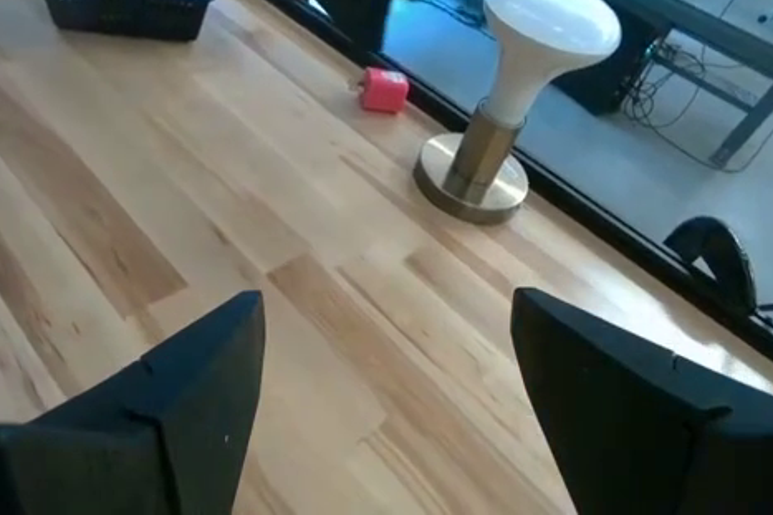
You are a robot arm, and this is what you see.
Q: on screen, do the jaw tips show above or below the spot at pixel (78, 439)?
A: above
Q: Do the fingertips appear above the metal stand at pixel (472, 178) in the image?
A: no
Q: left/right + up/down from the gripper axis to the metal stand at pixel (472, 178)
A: 91mm to the right, 72mm down
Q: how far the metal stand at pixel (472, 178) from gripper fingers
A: 358mm
